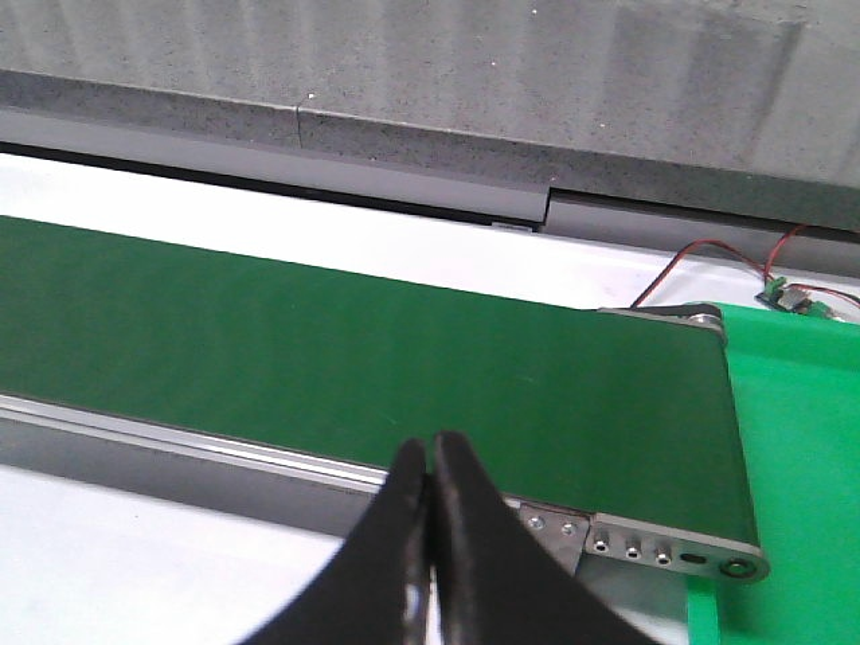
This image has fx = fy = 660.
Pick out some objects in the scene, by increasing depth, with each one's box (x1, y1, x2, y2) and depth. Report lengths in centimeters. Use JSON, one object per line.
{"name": "green conveyor belt", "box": [0, 218, 757, 544], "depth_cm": 34.9}
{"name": "green electrical connector", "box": [805, 301, 834, 318], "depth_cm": 48.4}
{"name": "green electrical connector", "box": [763, 277, 787, 301], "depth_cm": 50.0}

